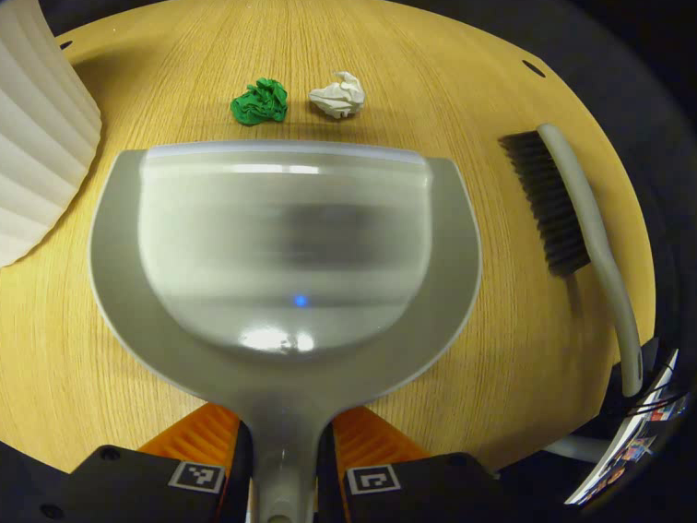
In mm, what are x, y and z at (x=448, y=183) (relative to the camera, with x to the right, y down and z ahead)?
(60, -51, 159)

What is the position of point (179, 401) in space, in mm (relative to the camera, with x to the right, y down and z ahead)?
(-98, 98, 138)

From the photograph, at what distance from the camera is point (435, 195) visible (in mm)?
166

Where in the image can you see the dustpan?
(282, 239)

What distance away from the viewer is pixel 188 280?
0.133 metres

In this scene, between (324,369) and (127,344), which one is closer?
(127,344)

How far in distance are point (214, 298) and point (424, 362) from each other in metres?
0.106

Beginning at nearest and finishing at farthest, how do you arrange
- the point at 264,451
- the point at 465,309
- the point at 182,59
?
1. the point at 264,451
2. the point at 465,309
3. the point at 182,59

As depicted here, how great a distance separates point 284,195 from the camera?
15.0 centimetres

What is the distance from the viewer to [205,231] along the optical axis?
0.457ft

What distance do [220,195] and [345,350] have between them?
0.370 feet

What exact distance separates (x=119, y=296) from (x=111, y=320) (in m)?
0.018

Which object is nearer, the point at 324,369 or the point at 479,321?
the point at 324,369

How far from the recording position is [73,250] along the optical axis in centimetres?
13.9

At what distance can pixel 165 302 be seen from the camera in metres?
0.127

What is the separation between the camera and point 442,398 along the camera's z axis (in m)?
0.177

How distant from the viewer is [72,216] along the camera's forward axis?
14.3cm

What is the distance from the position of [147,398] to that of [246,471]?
0.117 meters
